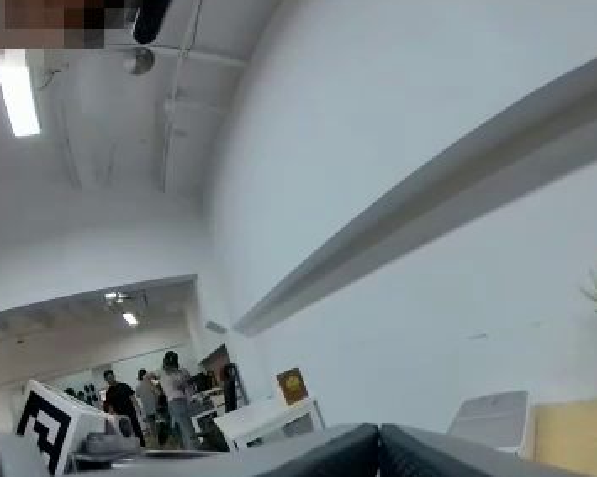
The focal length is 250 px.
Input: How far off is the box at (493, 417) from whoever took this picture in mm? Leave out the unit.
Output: 389
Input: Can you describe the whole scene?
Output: The camera looks up across a room with tall white walls, a long ledge-like band on the right wall and a white ceiling with a bright light. Several people are gathered in the background beyond a wide opening. Nearer the bottom are a white object with a black square marker pattern, a white cabinet-like piece with a brown and gold item on it, and dark gripper parts at the edge.
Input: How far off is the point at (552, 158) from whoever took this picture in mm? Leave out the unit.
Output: 468
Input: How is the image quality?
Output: Somewhat soft and grainy, with a pixelated patch in the top left corner.
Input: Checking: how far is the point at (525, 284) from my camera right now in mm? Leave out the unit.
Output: 511
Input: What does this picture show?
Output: It shows a tilted view of a white-walled indoor workspace, with people in the background and parts of a gripper along the bottom edge.
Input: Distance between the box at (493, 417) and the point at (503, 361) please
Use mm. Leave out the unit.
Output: 222
